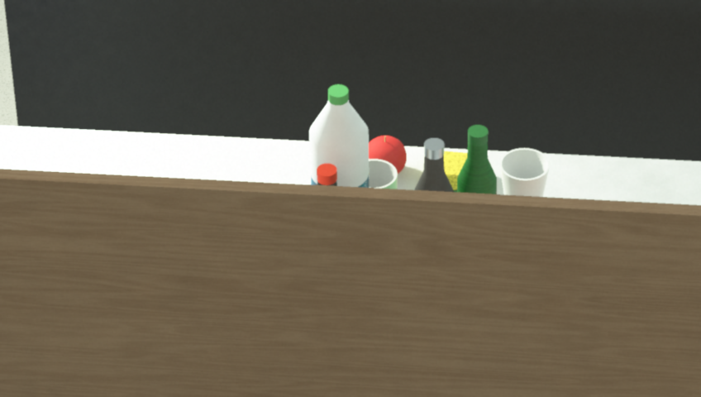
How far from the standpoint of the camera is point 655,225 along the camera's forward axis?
3733 mm

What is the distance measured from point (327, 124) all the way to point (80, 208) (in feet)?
2.212

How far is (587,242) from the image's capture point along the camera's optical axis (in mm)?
3763

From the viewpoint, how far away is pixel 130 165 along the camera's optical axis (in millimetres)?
4742

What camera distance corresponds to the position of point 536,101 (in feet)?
16.599

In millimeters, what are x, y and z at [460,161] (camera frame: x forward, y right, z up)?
(4681, 173, 58)

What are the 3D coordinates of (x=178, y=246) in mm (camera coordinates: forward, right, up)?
(3835, -221, -62)

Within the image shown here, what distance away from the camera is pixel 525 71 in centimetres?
502.0

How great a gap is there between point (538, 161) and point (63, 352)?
97.3 centimetres

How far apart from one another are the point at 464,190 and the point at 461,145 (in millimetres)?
667

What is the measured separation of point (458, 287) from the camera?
3833mm

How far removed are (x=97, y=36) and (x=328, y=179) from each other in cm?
84.4

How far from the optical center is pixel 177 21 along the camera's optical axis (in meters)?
5.024

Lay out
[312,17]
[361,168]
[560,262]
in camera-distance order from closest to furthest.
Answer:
1. [560,262]
2. [361,168]
3. [312,17]

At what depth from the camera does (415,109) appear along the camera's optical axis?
16.721 ft

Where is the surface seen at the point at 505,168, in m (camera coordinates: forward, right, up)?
(4.623, 0.241, 0.047)

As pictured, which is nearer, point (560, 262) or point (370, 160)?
point (560, 262)

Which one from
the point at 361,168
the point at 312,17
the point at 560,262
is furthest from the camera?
the point at 312,17

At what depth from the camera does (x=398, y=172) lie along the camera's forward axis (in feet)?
15.386

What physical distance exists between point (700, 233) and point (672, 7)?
4.024ft

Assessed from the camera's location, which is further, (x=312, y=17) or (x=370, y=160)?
(x=312, y=17)
